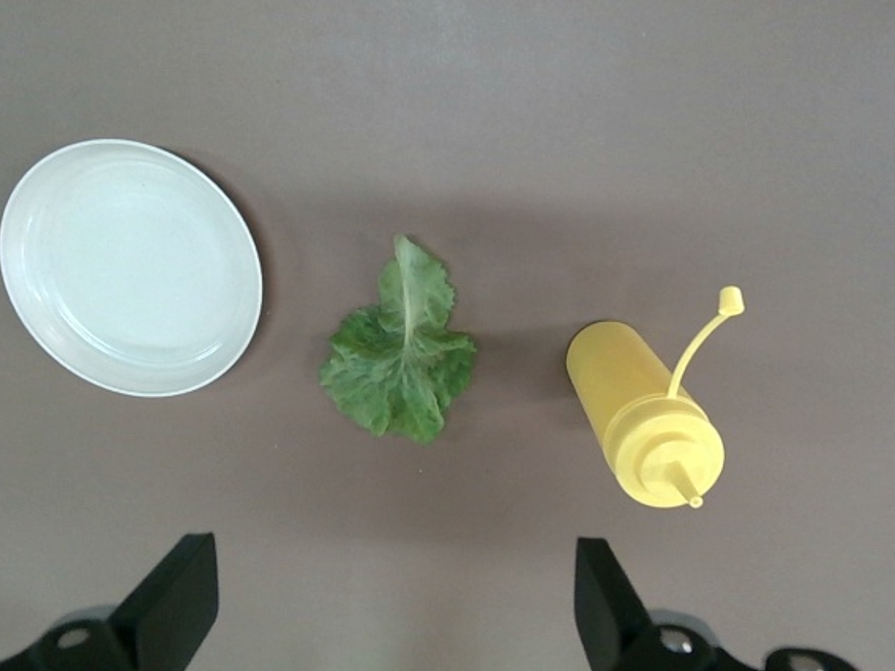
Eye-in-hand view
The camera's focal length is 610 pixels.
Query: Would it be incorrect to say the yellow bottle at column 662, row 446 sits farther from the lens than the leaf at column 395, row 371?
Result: Yes.
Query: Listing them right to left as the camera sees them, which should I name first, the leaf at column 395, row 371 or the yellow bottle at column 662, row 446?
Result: The yellow bottle.
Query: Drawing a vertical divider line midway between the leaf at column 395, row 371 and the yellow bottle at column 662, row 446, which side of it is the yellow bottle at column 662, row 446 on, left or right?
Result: Right.
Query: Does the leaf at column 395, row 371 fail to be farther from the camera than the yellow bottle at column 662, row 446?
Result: No.
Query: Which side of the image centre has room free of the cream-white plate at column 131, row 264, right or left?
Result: Right.
